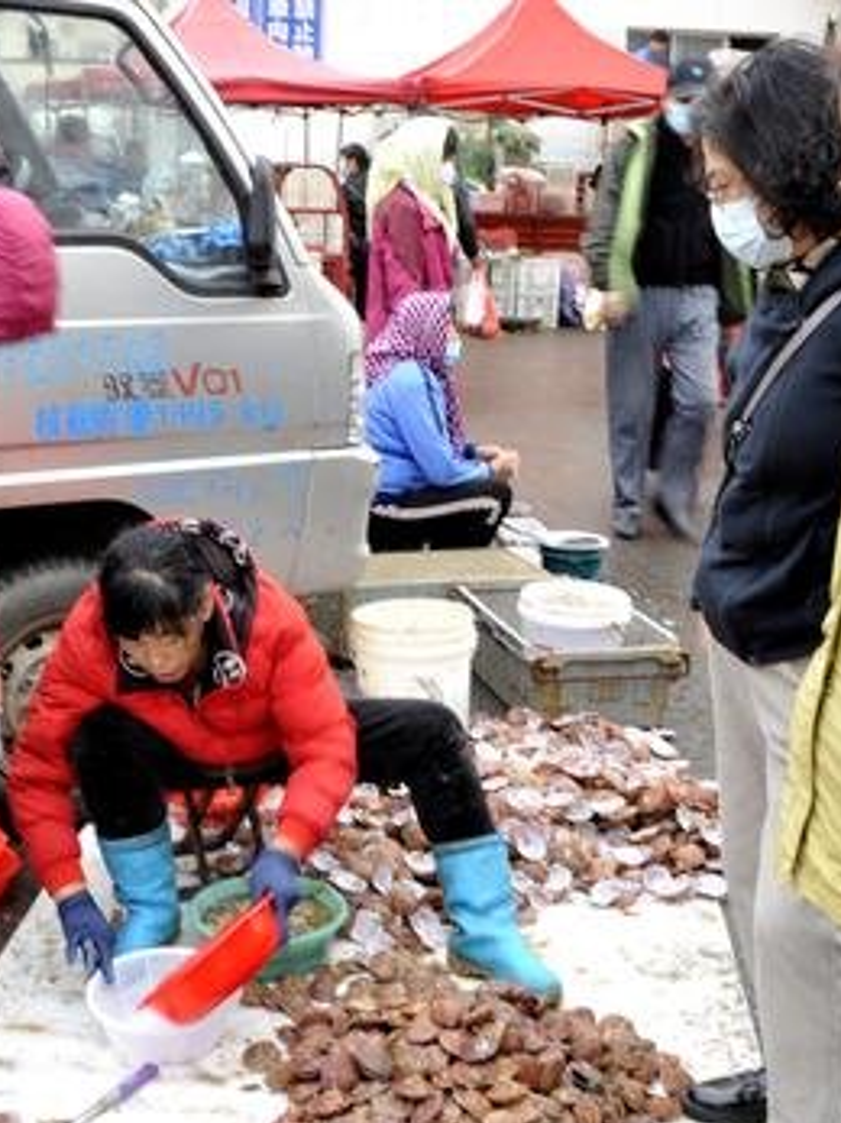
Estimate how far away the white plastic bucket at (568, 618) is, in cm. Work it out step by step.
Opposite edges: (515, 606), (632, 622)
Physical span ~ 38.0 cm
Apparent span = sqrt((632 - 515)**2 + (622 - 606)**2) = 118 px
Focal length ~ 1580 px
Depth = focal length * physical span / apparent span = 1580 * 38.0 / 118 = 508.8 cm
